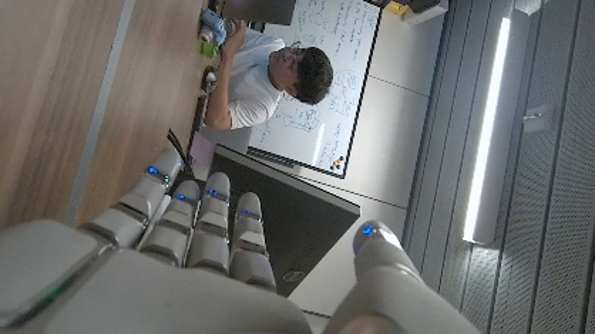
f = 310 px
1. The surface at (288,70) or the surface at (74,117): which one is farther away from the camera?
The surface at (288,70).
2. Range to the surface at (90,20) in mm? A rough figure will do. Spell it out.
Two hundred ten millimetres.
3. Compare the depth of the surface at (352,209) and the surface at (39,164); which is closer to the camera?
The surface at (39,164).
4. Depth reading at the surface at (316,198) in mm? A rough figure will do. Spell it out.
Seven hundred thirty-eight millimetres.
